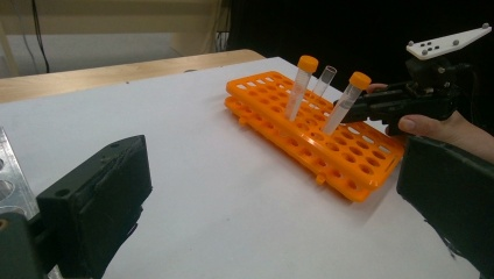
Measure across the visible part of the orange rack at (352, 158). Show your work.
Real span ≈ 24.0 cm
Edge pixels: (226, 85), (385, 178)
Span in pixels = sqrt((385 - 226)^2 + (178 - 85)^2) = 184 px
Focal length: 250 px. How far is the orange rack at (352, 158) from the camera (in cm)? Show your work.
Distance from the camera = focal length * real span / span in pixels = 250 * 24.0 / 184 = 32.6 cm
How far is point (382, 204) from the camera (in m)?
0.319
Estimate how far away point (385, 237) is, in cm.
27.8
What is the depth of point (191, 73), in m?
0.475
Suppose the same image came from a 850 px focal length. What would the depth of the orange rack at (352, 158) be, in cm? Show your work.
Distance from the camera = focal length * real span / span in pixels = 850 * 24.0 / 184 = 110.9 cm
